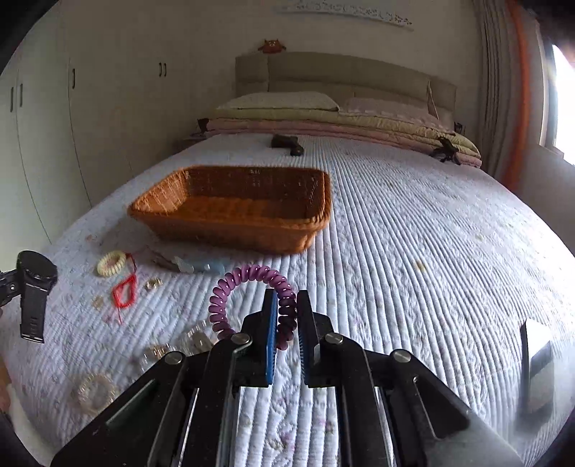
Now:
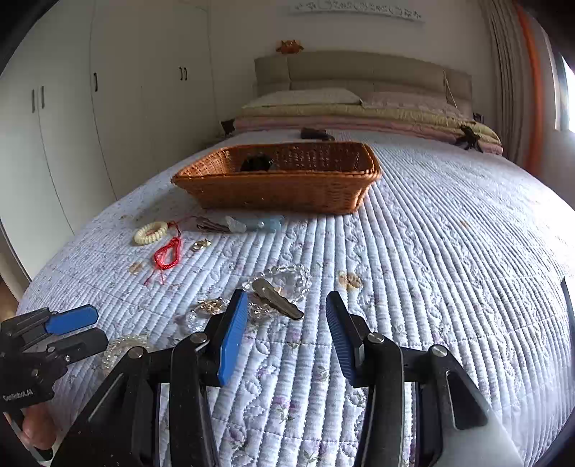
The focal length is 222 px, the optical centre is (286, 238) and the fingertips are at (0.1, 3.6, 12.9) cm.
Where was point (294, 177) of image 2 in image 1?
[238, 226]
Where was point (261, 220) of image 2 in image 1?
[208, 261]
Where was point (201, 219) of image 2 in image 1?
[154, 254]
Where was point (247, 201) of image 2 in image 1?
[198, 236]
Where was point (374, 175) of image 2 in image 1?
[321, 223]
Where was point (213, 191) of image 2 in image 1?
[165, 226]
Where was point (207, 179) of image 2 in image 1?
[158, 216]
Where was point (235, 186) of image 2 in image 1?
[184, 226]
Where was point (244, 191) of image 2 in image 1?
[193, 229]
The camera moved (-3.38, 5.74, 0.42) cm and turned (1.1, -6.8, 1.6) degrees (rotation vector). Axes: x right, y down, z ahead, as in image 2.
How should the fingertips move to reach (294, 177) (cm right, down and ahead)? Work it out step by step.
Same point in image 1: (238, 226)
Lens distortion: small
With the camera's turn undone = (238, 226) rotated by (-1.1, 6.8, -1.6) degrees = (265, 231)
Disparity in y = 231 - 177 = 54 px
Pixels from centre = 231 - 238 = -7 px
Depth = (focal length · move down - pixels from centre · move ahead) / disparity = (222 · 5.74 - (-7) · 0.42) / 54 = (1274.28 - (-2.94)) / 54 = 1277.22 / 54 = 23.7 cm
Right of the camera ≈ 0.9 cm
Down from the camera ≈ -6.8 cm
From the fingertips = (right, down, depth) - fingertips = (0.9, -6.8, 23.7) - (0.1, 3.6, 12.9) = (0.8, -10.4, 10.8) cm
Between the fingers? no
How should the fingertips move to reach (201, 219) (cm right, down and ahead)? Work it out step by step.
Same point in image 1: (154, 254)
Lens distortion: too large to triangulate
Depth ≈ 28.2 cm
Right of the camera ≈ -11.5 cm
Down from the camera ≈ -2.6 cm
From the fingertips = (right, down, depth) - fingertips = (-11.5, -2.6, 28.2) - (0.1, 3.6, 12.9) = (-11.6, -6.2, 15.3) cm
Between the fingers? no
